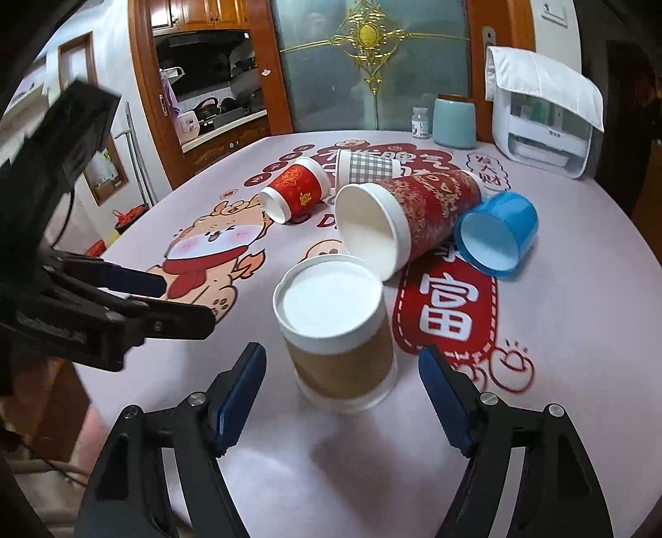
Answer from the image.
Distance of the checked cup at pixel (x=366, y=168) from the lens (inches)? Use a full sentence.
Answer: The camera sees the checked cup at pixel (x=366, y=168) at a depth of 12.1 in.
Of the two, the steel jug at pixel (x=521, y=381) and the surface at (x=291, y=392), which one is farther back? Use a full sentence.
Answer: This image doesn't seem to have a steel jug in it.
Give a pixel on a brown cup, and its distance along the optical axis in inches.
Answer: (x=337, y=331), 4.2 in
Between the surface at (x=363, y=225) and the small red cup at pixel (x=296, y=193), which is nearer the lens? Use a full sentence.
Answer: For the small red cup at pixel (x=296, y=193) versus the surface at (x=363, y=225), closer to the camera is the surface at (x=363, y=225).
